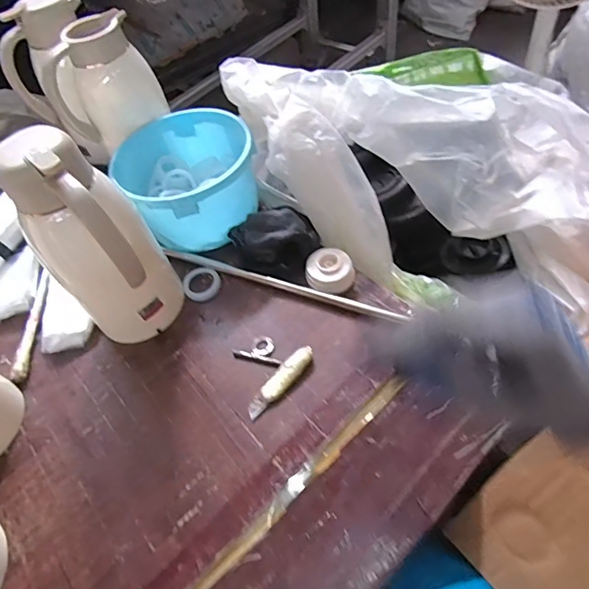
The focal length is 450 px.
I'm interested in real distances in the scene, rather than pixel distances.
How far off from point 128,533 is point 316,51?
219.0cm

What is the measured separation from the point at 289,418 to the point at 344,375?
87mm

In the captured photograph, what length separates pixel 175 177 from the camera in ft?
2.488

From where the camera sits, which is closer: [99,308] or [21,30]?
[99,308]

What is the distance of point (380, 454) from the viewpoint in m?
0.502

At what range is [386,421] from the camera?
522 mm

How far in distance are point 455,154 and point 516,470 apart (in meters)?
0.453

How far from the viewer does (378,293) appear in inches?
24.97

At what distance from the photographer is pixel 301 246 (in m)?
0.676

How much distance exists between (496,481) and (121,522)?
41.3cm

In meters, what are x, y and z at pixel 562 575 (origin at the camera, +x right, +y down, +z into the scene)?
(0.261, 0.275, 0.435)

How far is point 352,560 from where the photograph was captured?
44.8 centimetres

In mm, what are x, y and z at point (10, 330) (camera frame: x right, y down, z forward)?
(-438, 56, 687)

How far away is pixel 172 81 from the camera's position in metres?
1.968

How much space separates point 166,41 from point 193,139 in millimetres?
1675

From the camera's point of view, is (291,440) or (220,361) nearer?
(291,440)

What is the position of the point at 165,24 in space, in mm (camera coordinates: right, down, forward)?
(-610, -1278, 2111)

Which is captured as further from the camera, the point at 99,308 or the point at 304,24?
the point at 304,24

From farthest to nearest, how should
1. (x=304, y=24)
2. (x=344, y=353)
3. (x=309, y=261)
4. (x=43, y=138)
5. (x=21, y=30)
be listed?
(x=304, y=24) → (x=21, y=30) → (x=309, y=261) → (x=344, y=353) → (x=43, y=138)

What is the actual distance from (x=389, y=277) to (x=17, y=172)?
489 mm

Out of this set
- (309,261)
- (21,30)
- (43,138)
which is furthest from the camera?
(21,30)

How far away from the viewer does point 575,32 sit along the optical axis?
1.239m

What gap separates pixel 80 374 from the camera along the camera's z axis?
61.7cm
